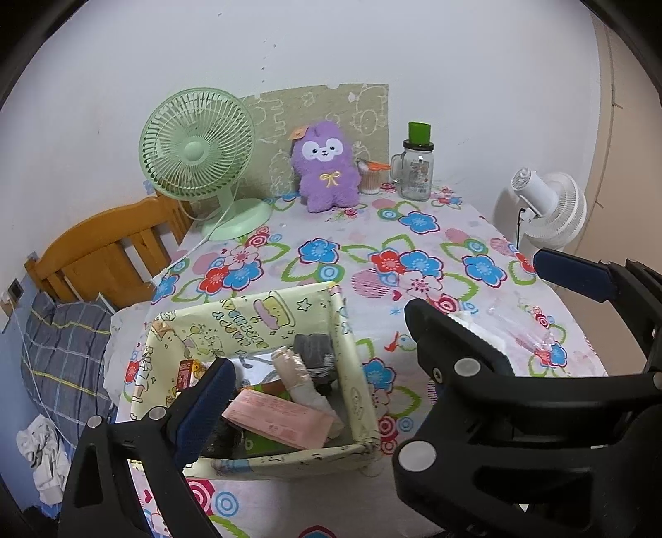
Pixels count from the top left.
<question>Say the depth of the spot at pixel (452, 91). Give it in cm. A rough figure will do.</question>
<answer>about 49 cm</answer>
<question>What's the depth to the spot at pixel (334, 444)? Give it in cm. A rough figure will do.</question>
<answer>about 21 cm</answer>
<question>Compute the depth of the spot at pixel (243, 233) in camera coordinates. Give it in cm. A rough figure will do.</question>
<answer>about 51 cm</answer>
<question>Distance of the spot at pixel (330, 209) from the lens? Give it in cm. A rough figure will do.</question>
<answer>about 56 cm</answer>
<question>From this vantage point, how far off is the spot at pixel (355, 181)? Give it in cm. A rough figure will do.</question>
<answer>about 54 cm</answer>
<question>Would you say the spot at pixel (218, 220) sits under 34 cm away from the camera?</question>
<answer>no</answer>
